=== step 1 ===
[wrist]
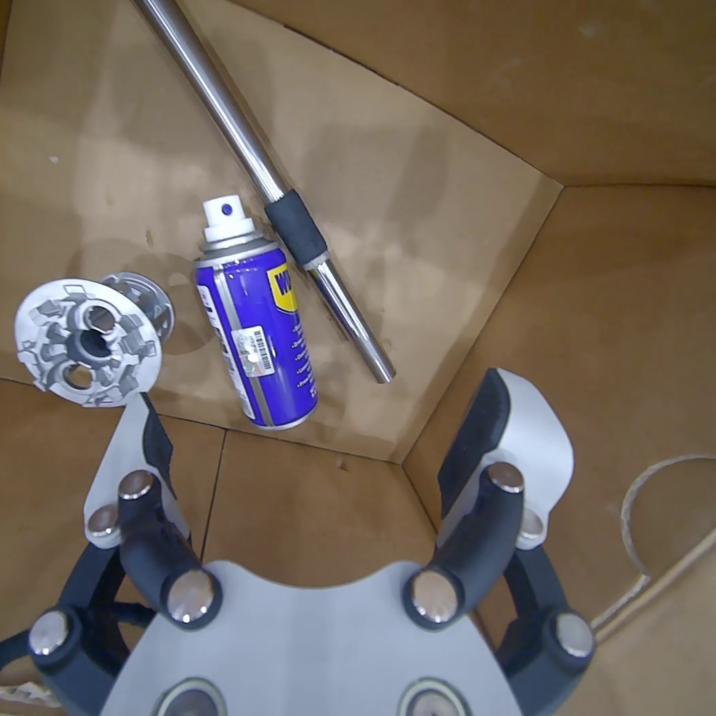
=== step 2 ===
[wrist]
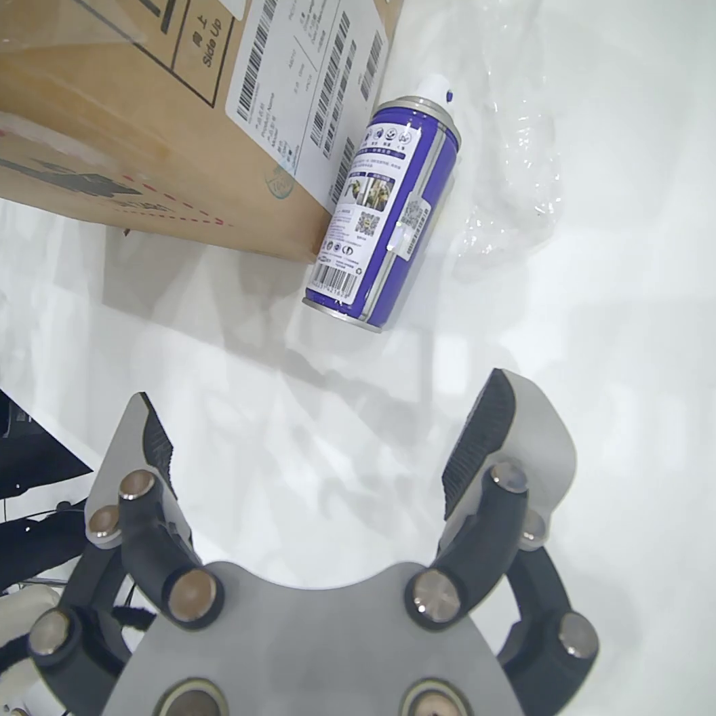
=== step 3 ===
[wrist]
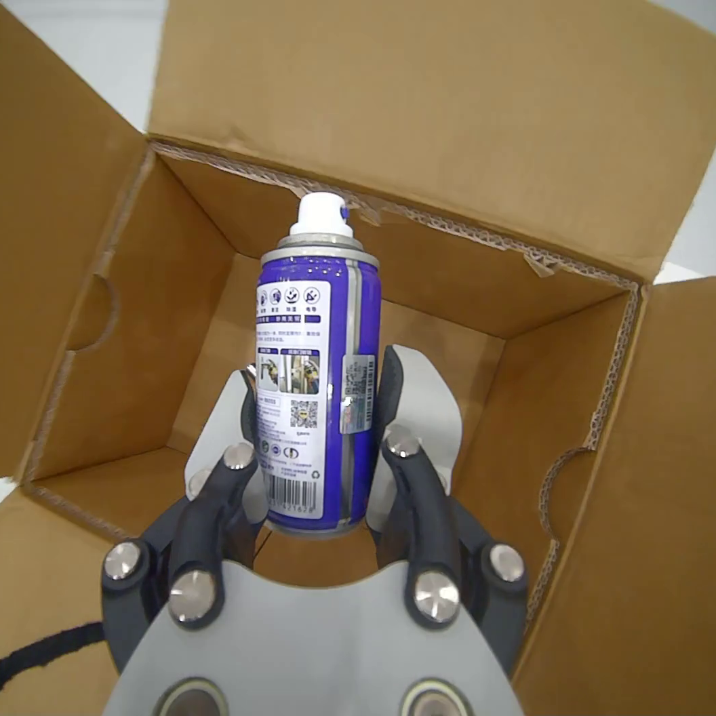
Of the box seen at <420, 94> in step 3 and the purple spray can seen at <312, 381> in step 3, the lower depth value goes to the purple spray can.
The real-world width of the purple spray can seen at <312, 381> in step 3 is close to 3.9 cm.
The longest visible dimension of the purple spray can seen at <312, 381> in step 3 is 11.0 cm.
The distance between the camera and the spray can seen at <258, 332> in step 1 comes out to 16.1 cm.
